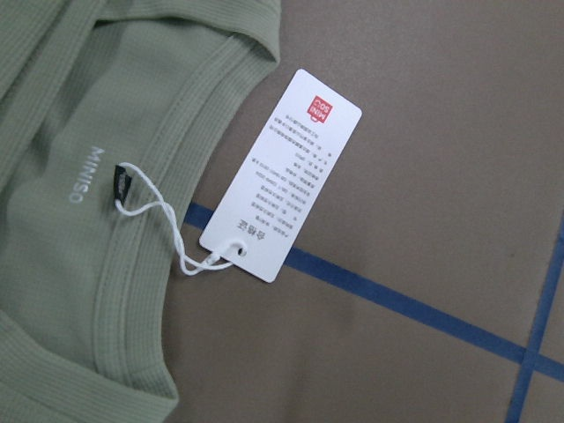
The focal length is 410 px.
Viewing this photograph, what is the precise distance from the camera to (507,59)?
0.805ft

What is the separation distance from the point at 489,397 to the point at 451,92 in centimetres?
17.1

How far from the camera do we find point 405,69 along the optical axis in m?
0.218

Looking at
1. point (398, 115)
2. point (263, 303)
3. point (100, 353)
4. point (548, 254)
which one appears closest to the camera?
point (100, 353)

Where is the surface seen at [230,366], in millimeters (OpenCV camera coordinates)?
(-23, 68, 179)

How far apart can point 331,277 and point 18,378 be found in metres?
0.136

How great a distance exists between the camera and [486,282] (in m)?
0.230

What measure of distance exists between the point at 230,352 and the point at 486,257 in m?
0.152

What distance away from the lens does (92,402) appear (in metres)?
0.158

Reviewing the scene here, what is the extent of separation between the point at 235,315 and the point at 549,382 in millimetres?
196

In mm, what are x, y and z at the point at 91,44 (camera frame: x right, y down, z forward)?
(-81, -70, 172)

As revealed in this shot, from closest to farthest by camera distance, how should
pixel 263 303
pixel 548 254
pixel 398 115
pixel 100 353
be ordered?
1. pixel 100 353
2. pixel 263 303
3. pixel 398 115
4. pixel 548 254

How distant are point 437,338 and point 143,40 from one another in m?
0.206

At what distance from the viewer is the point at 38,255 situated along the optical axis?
158 mm

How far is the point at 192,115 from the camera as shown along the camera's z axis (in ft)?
0.596

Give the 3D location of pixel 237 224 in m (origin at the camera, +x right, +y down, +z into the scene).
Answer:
(-0.021, 0.006, 0.184)

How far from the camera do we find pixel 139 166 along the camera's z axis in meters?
0.172

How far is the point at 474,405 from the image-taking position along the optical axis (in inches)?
8.75

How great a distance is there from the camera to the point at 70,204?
16.3 cm

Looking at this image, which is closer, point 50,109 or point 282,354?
point 50,109

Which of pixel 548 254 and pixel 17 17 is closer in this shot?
pixel 17 17

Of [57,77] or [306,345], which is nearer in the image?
[57,77]

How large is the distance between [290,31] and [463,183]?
126mm
